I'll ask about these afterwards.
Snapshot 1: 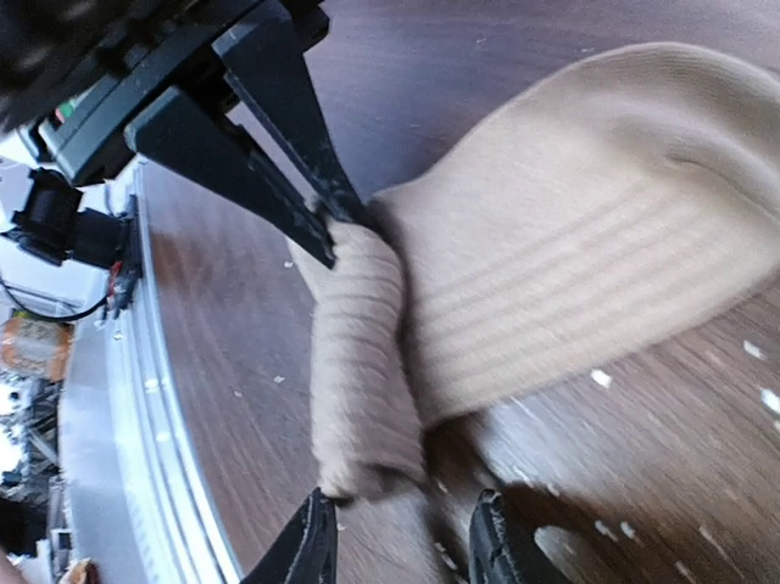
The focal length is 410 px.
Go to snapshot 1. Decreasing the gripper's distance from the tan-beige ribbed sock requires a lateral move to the right.
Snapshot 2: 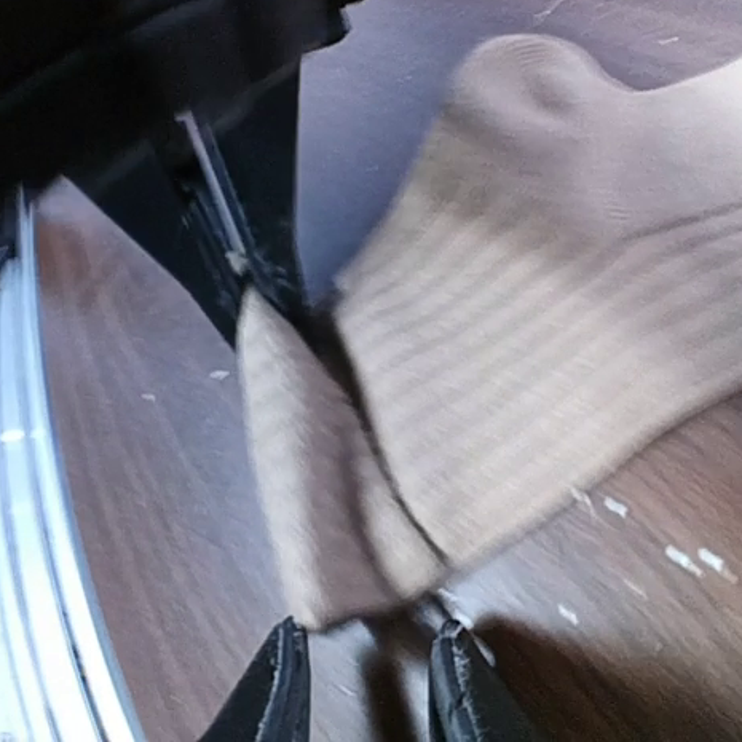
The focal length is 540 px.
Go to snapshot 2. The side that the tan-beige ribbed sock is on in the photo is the right.
